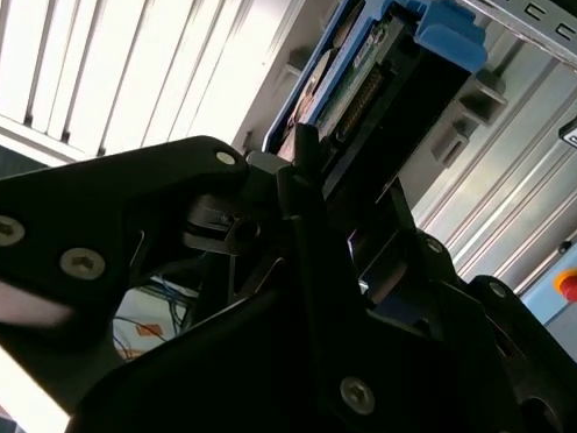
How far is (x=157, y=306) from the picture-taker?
1.536m

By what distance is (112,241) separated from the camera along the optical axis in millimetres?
77

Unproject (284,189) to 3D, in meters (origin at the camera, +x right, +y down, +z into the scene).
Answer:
(-0.001, -0.007, 0.110)

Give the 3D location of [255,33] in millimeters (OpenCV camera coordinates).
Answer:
(-31, -171, 426)

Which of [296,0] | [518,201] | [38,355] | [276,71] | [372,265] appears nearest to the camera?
[38,355]

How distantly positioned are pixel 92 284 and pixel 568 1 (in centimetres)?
29.4

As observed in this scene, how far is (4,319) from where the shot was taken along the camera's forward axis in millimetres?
69

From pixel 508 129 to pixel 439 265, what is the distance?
0.400 meters

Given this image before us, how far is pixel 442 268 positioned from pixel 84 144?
472 millimetres

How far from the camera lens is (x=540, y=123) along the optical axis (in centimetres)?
45.0

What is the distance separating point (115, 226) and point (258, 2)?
38.4 centimetres

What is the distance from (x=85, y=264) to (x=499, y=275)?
564 mm

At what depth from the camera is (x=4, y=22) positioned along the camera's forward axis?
43.8 centimetres

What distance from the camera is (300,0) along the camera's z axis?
1.336ft

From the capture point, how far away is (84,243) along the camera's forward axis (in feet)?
0.246

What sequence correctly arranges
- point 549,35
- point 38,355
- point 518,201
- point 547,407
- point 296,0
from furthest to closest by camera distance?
point 518,201
point 296,0
point 549,35
point 547,407
point 38,355

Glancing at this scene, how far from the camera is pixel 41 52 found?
451 mm

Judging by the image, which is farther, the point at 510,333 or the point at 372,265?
the point at 372,265

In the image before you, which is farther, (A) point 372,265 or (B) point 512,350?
(A) point 372,265

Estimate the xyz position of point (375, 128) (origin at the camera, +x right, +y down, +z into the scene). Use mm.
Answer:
(25, -25, 131)

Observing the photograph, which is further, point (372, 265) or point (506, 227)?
point (506, 227)

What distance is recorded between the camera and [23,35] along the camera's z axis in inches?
17.44

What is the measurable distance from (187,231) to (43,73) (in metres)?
0.443
